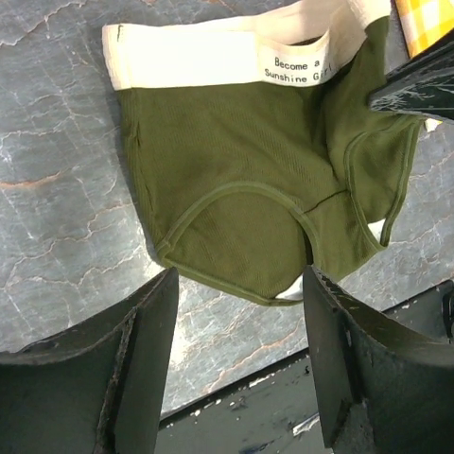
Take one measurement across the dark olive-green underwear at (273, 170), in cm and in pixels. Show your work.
True size ≈ 23.4 cm
Endpoints: (253, 20), (291, 304)
Apparent size = sqrt((291 - 253)^2 + (304 - 20)^2) = 287 px
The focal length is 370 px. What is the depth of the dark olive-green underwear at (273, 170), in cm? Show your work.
Depth = focal length * true size / apparent size = 370 * 23.4 / 287 = 30.2 cm
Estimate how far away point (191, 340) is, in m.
0.282
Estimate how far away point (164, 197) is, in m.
0.255
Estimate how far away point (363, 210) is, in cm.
35.7
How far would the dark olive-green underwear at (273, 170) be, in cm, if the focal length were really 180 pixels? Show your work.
Depth = focal length * true size / apparent size = 180 * 23.4 / 287 = 14.7 cm
